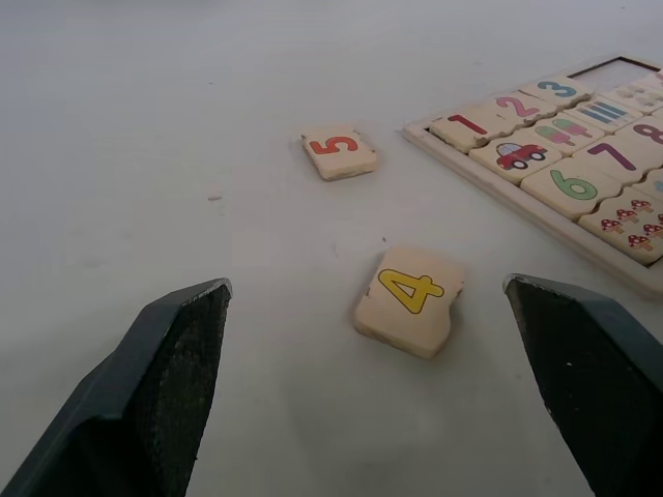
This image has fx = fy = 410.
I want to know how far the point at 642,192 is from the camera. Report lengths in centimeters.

16.5 centimeters

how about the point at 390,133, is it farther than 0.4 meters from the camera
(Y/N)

N

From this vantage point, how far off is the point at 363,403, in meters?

0.108 meters

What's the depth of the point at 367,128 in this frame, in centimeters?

20.7 centimeters

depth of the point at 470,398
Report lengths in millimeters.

109 millimeters

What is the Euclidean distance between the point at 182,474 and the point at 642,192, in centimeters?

19.1 centimeters

